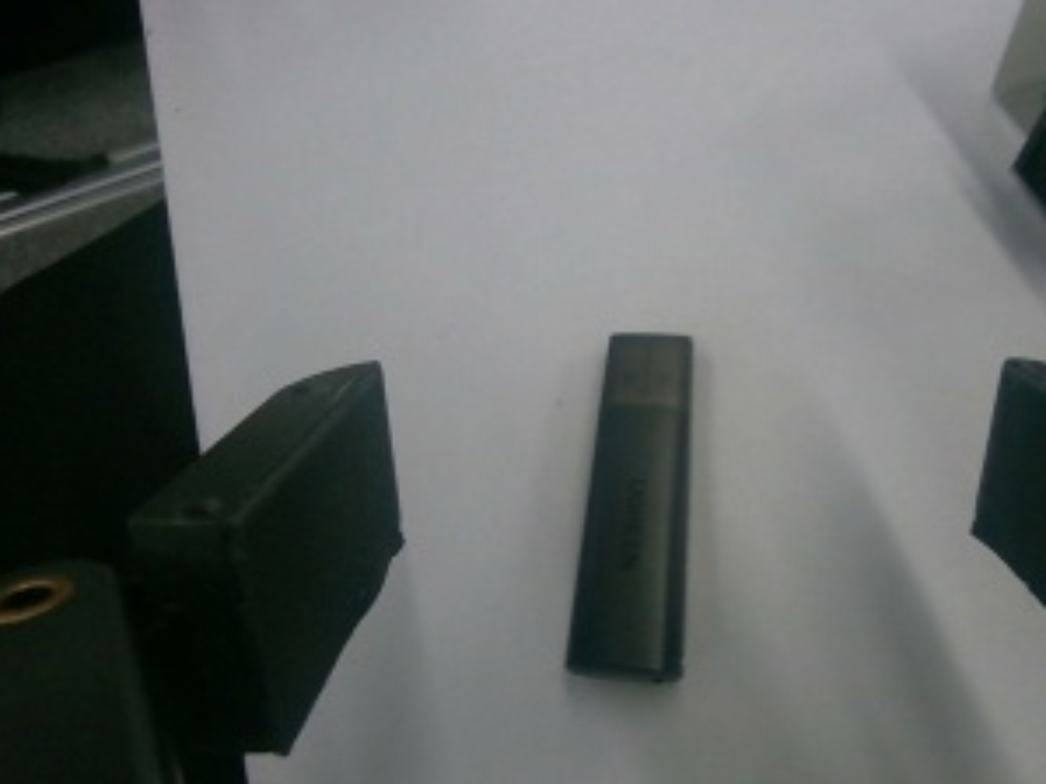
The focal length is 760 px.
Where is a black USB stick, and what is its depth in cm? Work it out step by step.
Pixel: (634, 551)
Edge pixels: (623, 678), (644, 336)
Apparent span = sqrt((644 - 623)^2 + (678 - 336)^2) = 343 px
Actual span ≈ 6.0 cm
Distance from the camera = focal length * actual span / apparent span = 760 * 6.0 / 343 = 13.3 cm
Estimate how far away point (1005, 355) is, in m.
0.141
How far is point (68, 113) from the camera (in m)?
1.326
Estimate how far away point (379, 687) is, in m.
0.126
